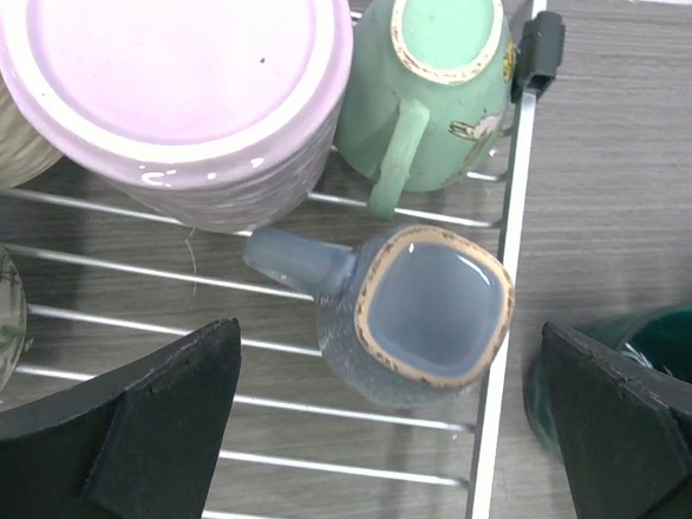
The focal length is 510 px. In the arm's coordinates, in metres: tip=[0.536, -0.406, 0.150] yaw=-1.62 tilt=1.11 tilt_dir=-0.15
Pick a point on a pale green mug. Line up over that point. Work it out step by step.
Pale green mug: at (433, 49)
Spot straight below the gripper: (389, 337)
Gap right in the picture ≈ 0.018 m
Gap up in the picture ≈ 0.106 m
Picture right, in the arm's axes = (cos(yaw), sin(yaw)) = (cos(-1.62), sin(-1.62)) = (-0.049, -0.999)
Picture up, in the arm's axes = (-sin(yaw), cos(yaw)) = (0.999, -0.049)
Move = gap right × picture right + gap up × picture up = 0.018 × (-0.049, -0.999) + 0.106 × (0.999, -0.049) = (0.105, -0.023) m
New position = tip + move = (0.536, -0.406) + (0.105, -0.023) = (0.641, -0.429) m
Length of the move = √(0.105² + (-0.023)²) = 0.107 m
Lined up before moving (within 0.02 m)? 0.107 ≥ 0.02, so no
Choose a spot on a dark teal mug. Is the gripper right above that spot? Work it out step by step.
Dark teal mug: at (687, 341)
Spot straight below the gripper: (389, 337)
Gap right in the picture ≈ 0.152 m
Gap up in the picture ≈ 0.007 m
Picture right, in the arm's axes = (cos(yaw), sin(yaw)) = (cos(-1.62), sin(-1.62)) = (-0.049, -0.999)
Picture up, in the arm's axes = (-sin(yaw), cos(yaw)) = (0.999, -0.049)
Move = gap right × picture right + gap up × picture up = 0.152 × (-0.049, -0.999) + 0.007 × (0.999, -0.049) = (0.000, -0.152) m
New position = tip + move = (0.536, -0.406) + (0.000, -0.152) = (0.536, -0.558) m
Length of the move = √(0.000² + (-0.152)²) = 0.152 m
Lined up (within 0.02 m)? 0.152 ≥ 0.02, so no
